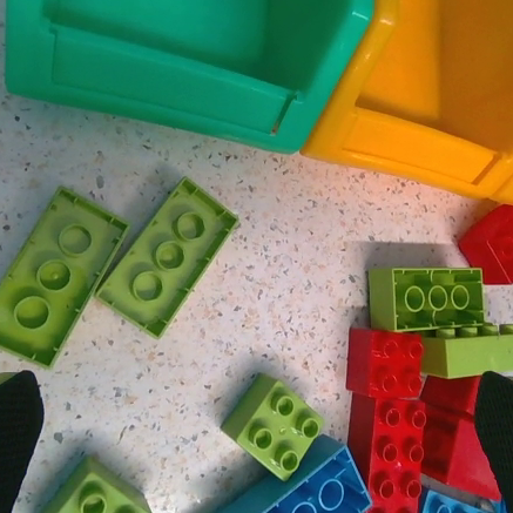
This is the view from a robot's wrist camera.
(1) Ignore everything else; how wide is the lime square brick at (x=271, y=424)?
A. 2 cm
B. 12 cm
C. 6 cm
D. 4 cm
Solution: D
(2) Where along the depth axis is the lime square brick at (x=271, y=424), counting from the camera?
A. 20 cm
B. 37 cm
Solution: A
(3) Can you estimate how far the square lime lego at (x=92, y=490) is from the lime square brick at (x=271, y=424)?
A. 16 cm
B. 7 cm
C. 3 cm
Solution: B
